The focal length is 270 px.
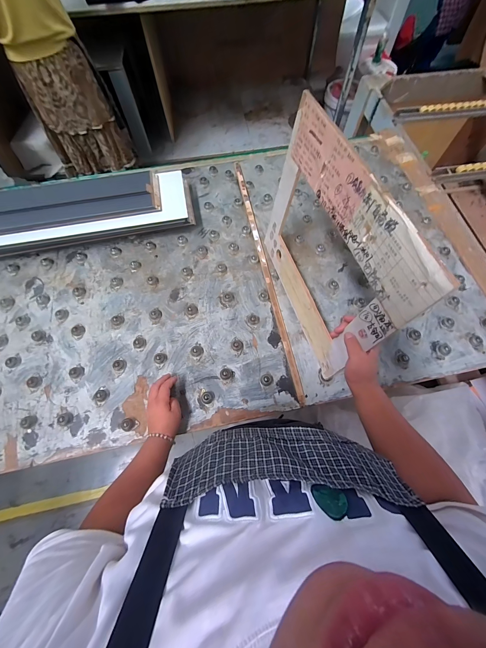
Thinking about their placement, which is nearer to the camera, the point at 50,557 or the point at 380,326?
the point at 50,557

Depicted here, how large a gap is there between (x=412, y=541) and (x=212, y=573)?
0.546 ft

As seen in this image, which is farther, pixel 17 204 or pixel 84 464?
pixel 84 464

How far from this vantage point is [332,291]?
0.73 meters

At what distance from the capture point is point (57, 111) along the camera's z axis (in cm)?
131.0

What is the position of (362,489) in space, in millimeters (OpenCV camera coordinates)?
(120, 166, 267)

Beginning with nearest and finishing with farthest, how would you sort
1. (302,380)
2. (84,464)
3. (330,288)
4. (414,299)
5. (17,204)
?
1. (414,299)
2. (302,380)
3. (330,288)
4. (17,204)
5. (84,464)

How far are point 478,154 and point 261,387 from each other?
2.02 meters

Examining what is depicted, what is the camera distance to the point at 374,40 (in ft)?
6.37

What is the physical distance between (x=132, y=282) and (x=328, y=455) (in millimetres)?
664

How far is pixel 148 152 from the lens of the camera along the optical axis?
71.10 inches

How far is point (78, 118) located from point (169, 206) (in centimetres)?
109.3

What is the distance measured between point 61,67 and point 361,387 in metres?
1.76

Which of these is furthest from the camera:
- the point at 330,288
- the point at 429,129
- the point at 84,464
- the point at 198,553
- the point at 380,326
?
the point at 429,129

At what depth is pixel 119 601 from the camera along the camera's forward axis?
0.607 ft

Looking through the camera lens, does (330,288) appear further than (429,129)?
No

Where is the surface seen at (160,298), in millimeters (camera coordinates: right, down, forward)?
(-230, -72, 737)

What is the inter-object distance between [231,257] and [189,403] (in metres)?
0.42

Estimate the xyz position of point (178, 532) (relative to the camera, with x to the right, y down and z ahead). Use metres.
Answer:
(-0.055, 0.179, 0.228)

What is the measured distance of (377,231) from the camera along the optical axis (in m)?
0.38

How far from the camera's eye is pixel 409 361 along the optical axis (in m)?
0.66

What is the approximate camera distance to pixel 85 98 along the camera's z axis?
1.29 meters

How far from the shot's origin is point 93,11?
4.223ft
